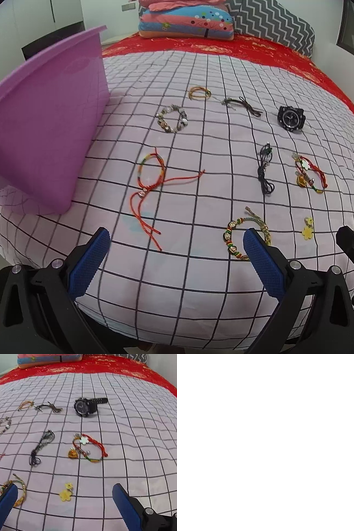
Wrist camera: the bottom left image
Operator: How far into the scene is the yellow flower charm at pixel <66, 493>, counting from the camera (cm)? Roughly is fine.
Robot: Around 19 centimeters.
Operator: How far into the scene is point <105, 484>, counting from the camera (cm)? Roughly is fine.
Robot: Around 21 centimeters.
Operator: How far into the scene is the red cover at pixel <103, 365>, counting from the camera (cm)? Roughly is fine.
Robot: Around 91 centimeters.
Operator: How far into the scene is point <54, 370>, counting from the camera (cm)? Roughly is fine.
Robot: Around 78 centimeters.
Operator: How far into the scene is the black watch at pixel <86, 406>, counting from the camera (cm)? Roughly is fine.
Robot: Around 32 centimeters.
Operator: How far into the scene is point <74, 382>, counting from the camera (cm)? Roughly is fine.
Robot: Around 54 centimeters.
